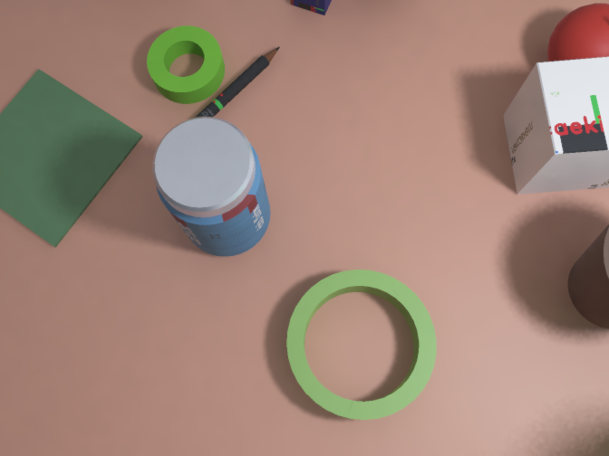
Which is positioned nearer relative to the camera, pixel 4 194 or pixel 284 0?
pixel 4 194

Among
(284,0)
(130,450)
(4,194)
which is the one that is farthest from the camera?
(284,0)

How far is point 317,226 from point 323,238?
10 mm

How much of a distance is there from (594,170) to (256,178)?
0.230m

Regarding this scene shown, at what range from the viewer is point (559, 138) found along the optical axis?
1.304ft

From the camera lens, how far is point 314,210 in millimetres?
469

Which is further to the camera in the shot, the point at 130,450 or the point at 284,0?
the point at 284,0

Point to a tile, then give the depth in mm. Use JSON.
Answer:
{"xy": [47, 156], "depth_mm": 482}

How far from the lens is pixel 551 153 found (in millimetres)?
400

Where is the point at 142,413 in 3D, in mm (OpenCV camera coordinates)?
(-112, 129, 431)

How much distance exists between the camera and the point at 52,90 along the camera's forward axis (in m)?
0.498

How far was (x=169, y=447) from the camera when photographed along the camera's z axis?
425mm

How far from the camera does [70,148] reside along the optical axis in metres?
0.484

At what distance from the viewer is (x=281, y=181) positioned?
1.563 feet

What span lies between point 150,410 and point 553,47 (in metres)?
0.388

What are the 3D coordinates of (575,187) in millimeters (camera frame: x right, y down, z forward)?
(195, -29, 464)

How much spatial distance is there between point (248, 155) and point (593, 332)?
269 millimetres

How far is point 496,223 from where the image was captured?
46.4 cm
